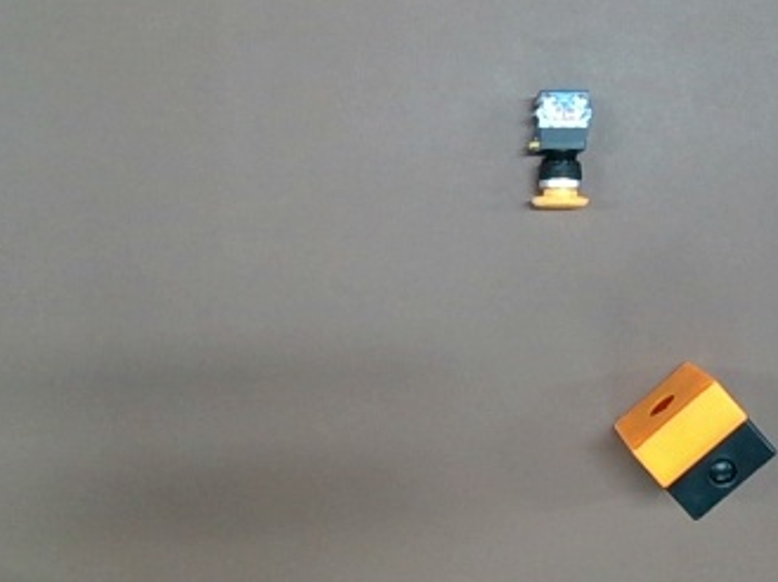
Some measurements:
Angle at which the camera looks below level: 83°
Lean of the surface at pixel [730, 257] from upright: 90°
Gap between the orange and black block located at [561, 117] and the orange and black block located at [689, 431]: 129 mm
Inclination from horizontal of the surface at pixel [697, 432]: 3°
